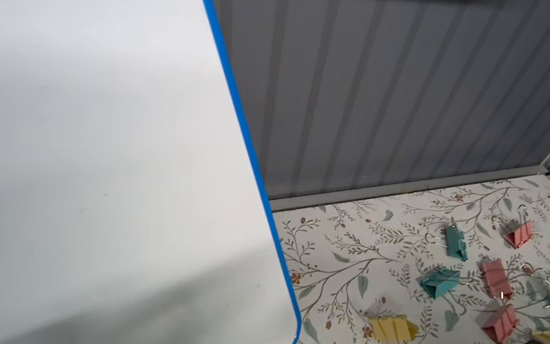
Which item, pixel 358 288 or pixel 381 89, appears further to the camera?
pixel 381 89

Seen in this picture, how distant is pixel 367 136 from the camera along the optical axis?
0.511 m

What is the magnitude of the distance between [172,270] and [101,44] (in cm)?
9.9

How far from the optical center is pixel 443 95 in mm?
496

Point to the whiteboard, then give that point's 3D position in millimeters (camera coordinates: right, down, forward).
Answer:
[18, 164], at (-83, -2, 115)

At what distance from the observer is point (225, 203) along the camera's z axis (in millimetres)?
195

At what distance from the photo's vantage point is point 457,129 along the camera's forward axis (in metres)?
0.559

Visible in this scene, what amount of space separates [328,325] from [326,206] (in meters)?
0.177

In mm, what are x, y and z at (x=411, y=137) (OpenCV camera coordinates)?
(221, -50, 540)

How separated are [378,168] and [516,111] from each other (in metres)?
0.257

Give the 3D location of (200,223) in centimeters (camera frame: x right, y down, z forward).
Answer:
(-3.9, 2.6, 18.1)

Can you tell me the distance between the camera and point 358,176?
56.8 centimetres

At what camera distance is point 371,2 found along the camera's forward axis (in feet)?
1.232

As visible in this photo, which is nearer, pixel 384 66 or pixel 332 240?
pixel 384 66

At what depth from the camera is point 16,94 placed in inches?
4.45

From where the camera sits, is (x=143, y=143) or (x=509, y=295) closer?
(x=143, y=143)

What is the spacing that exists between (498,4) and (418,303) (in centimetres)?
36.4

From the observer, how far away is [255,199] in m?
0.217
